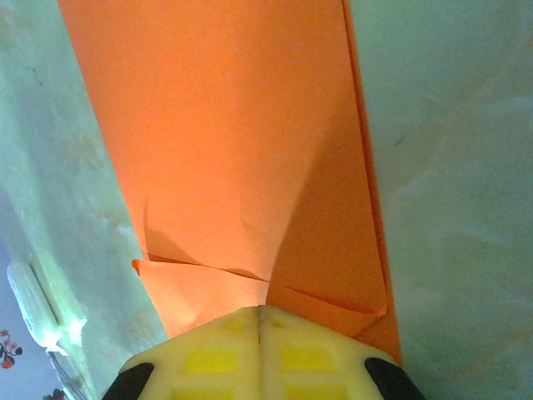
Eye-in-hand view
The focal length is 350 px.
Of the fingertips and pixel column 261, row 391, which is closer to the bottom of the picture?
pixel column 261, row 391
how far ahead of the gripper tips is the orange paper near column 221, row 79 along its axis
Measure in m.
0.010 meters
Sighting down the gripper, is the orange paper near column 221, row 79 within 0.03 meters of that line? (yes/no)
no
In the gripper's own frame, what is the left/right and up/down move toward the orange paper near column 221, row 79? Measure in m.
left 0.009 meters, up 0.062 meters
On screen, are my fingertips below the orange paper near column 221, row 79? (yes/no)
yes
